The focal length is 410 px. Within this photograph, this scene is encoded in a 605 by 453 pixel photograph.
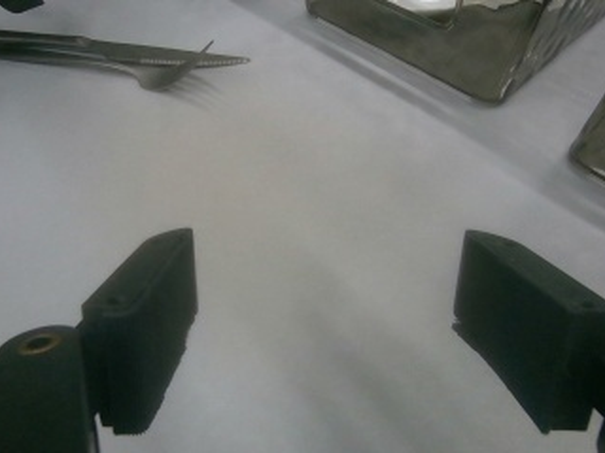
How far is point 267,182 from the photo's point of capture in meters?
0.21

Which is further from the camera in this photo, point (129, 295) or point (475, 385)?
point (475, 385)

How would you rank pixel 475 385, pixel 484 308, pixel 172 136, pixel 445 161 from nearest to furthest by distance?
1. pixel 484 308
2. pixel 475 385
3. pixel 445 161
4. pixel 172 136

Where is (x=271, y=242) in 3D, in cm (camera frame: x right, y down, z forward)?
(-1.4, 0.7, 18.8)

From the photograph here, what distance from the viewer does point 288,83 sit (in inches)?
9.69

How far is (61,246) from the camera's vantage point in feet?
0.64

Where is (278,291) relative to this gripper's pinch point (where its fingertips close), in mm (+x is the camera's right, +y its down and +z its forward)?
(-15, 21, 62)

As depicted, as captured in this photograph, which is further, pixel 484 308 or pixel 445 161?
pixel 445 161

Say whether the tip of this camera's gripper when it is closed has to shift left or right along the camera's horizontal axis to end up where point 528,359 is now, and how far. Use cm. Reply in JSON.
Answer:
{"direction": "right", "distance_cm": 3.7}

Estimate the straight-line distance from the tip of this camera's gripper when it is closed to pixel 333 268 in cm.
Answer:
6.8

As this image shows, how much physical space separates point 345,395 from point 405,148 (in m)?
0.12

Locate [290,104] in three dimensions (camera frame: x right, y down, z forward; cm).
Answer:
(-0.7, -7.0, 23.6)

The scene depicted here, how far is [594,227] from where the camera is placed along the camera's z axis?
18.0cm

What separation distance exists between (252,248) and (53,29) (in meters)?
0.26

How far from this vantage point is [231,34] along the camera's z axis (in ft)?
0.91

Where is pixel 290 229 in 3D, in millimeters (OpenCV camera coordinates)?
(-6, 1, 191)

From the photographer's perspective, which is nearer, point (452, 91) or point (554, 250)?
point (554, 250)

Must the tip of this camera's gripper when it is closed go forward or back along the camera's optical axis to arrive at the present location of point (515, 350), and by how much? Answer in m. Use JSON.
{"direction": "back", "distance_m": 0.031}

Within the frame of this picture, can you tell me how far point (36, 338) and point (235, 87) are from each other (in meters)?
0.21

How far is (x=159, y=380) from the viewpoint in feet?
0.25

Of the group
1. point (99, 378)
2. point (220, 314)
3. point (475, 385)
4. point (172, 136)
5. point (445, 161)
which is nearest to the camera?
point (99, 378)

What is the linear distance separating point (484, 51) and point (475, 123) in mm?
35

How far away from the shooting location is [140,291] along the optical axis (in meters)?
0.07

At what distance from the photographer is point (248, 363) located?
0.16 meters

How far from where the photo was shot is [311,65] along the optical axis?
0.832 feet

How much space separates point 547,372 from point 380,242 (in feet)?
0.37

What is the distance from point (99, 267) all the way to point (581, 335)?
184mm
